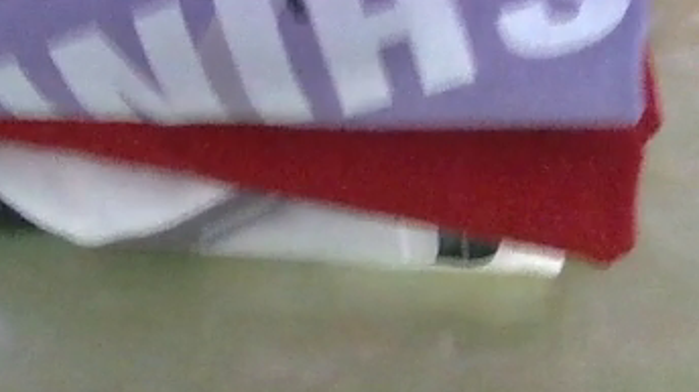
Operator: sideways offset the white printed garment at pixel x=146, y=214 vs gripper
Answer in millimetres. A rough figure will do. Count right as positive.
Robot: -48
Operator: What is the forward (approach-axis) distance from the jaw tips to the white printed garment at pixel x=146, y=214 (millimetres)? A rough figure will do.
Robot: 88
